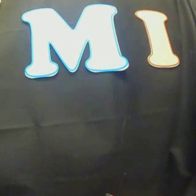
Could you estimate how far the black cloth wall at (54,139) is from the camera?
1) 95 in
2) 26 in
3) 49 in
2
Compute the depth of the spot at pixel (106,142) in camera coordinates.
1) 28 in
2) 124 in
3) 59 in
1
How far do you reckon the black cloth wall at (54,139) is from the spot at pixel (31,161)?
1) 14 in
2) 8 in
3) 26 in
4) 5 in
4
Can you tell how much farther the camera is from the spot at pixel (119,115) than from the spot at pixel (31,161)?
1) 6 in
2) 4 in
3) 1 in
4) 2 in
2
